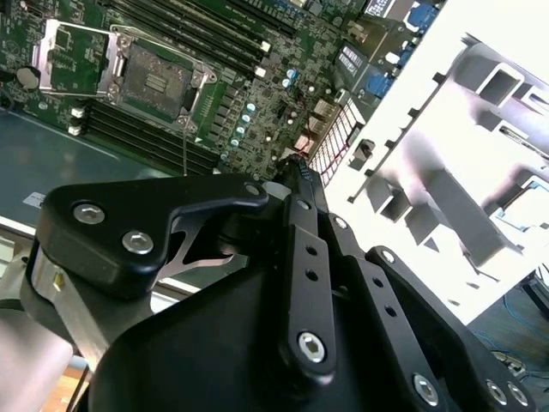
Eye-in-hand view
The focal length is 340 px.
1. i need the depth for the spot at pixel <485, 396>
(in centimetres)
approximately 8 cm
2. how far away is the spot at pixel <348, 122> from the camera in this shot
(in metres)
approximately 0.26 m
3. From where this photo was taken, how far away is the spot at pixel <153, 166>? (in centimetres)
approximately 37 cm
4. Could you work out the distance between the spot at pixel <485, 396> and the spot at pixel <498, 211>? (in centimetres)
approximately 38 cm
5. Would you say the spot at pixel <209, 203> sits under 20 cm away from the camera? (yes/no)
yes
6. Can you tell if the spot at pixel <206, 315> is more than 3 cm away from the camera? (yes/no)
yes
